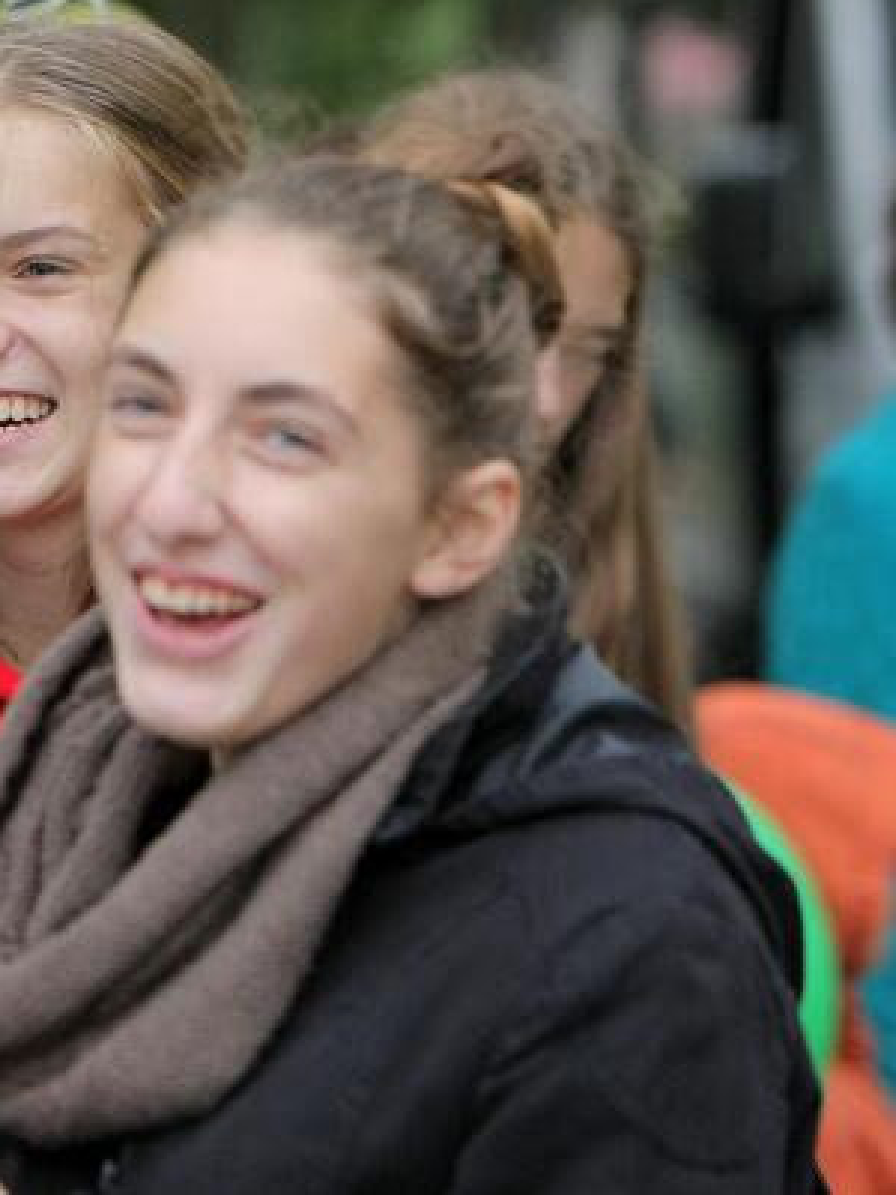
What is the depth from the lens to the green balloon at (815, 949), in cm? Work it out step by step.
Opposite edges: (727, 778), (821, 1084)
Real span parallel to the image plane ~ 33.3 cm
Span in the image = sqrt((821 - 727)**2 + (1084 - 778)**2) = 320 px
Focal length ~ 6540 px
Depth = focal length * real span / span in the image = 6540 * 33.3 / 320 = 680.6 cm
